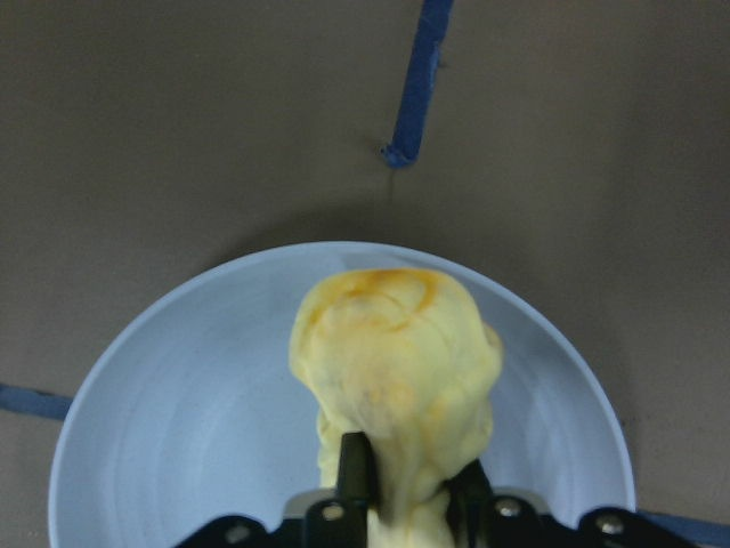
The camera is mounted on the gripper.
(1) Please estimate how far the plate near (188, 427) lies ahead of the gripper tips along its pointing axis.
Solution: 1.5 in.
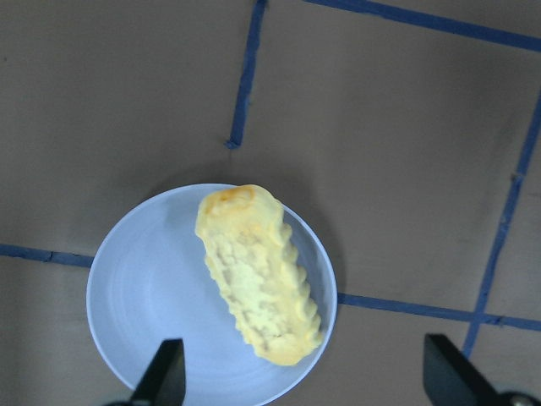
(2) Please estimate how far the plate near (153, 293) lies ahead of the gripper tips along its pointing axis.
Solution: 6.6 in.
